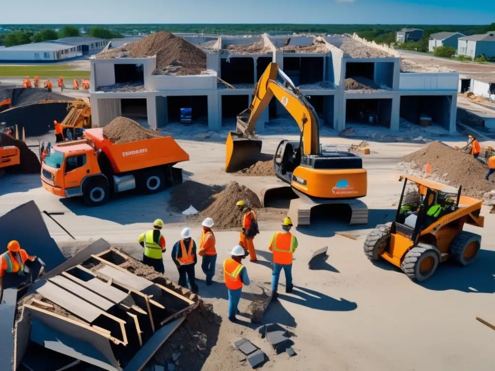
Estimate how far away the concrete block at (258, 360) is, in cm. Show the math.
Edge pixels: (249, 364), (265, 354)
Actual span ≈ 30.3 cm
Span in pixels = √((265 − 249)² + (364 − 354)²) = 19 px
Focal length ≈ 550 px
Distance from the camera = focal length × actual span ÷ span in pixels = 550 × 30.3 ÷ 19 = 877.1 cm
